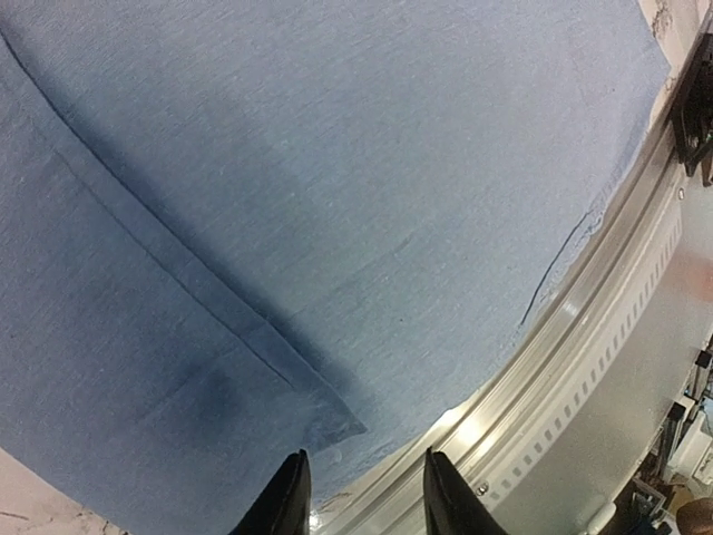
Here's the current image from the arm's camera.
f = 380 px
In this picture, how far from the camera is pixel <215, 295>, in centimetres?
Approx. 9.4 centimetres
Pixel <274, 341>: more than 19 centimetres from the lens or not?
No
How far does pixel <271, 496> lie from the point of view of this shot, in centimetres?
Approx. 6.9 centimetres
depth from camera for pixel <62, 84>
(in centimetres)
Approx. 6.2 centimetres
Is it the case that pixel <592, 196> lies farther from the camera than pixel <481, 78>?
Yes
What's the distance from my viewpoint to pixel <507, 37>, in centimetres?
Approx. 11.6 centimetres
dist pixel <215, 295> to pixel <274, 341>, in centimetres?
Approx. 2.2 centimetres
